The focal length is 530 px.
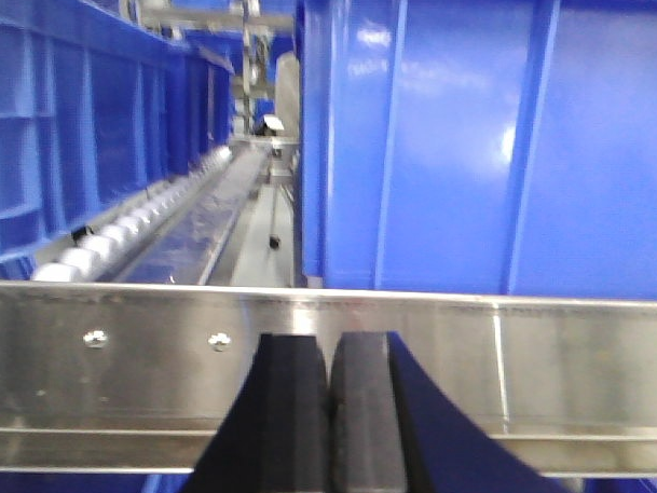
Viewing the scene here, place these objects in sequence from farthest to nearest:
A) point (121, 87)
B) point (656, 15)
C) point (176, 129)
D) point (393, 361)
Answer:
point (176, 129) > point (121, 87) > point (656, 15) > point (393, 361)

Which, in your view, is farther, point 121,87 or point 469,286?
point 121,87

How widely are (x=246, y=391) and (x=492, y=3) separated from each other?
21.6 cm

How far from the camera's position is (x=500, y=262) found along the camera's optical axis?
27.9 cm

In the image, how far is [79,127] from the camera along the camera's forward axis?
37.0cm

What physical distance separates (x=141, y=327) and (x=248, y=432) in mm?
191

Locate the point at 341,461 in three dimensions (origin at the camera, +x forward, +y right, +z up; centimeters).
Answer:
(8.1, 0.2, -3.2)

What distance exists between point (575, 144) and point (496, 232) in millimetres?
57

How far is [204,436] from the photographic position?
10.43 inches

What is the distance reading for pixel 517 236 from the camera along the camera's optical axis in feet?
0.898

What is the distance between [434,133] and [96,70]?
281 mm

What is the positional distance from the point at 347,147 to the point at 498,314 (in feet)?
0.376

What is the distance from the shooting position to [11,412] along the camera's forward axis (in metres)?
0.256

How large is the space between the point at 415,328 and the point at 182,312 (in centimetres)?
11.7

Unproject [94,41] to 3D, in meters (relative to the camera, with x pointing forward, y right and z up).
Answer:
(0.394, -0.175, 0.153)

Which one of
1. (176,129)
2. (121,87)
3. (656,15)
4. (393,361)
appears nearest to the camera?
(393,361)

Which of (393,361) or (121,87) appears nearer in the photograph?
(393,361)

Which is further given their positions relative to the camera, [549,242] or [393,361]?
[549,242]

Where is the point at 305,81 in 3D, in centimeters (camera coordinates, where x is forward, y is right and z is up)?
(27.2, -1.2, 8.5)

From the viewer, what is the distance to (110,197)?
0.443 meters

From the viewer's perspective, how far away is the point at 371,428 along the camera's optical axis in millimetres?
87

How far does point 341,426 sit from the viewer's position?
0.288ft

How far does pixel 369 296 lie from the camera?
0.274 metres
